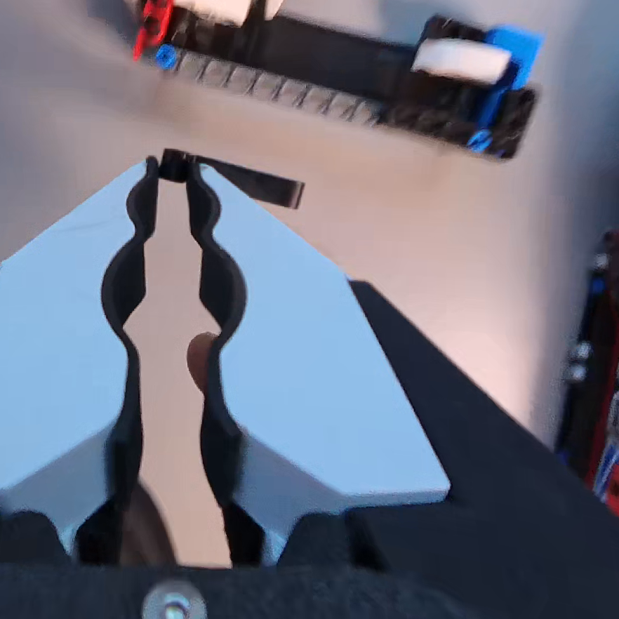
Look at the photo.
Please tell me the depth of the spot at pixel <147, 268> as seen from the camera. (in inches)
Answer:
About 7.8 in
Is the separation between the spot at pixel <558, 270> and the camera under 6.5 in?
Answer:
No
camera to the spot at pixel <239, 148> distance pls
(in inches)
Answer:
About 7.6 in
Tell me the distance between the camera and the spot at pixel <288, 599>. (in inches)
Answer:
About 2.2 in
